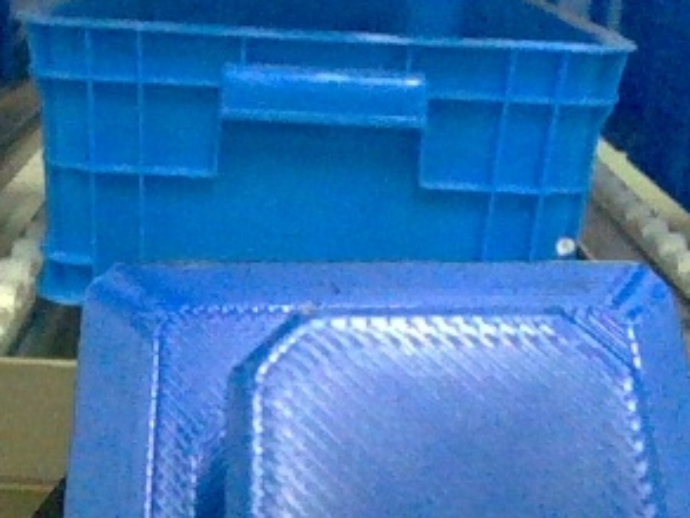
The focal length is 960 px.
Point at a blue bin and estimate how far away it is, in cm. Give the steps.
Pixel: (246, 107)
Opposite edges: (45, 133), (614, 98)
Apparent size = sqrt((614 - 45)^2 + (133 - 98)^2) = 570 px
True size: about 29.3 cm
Distance = focal length * true size / apparent size = 960 * 29.3 / 570 = 49.3 cm
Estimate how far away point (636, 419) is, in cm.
6.4
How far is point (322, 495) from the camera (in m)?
0.060
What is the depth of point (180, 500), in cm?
6.4
